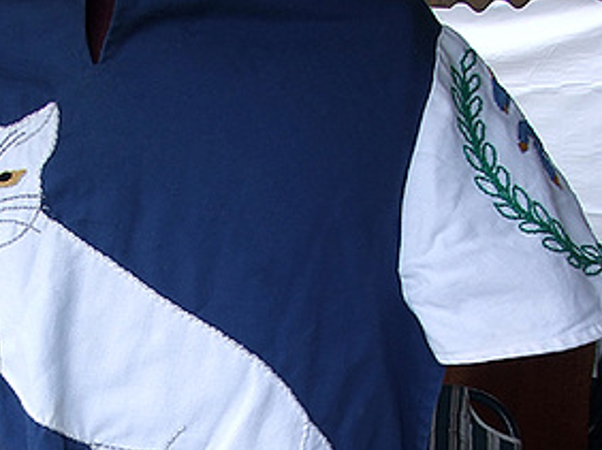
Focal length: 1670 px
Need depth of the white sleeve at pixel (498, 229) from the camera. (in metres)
1.22
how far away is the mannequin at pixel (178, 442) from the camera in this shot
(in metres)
1.30
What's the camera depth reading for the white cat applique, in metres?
1.31
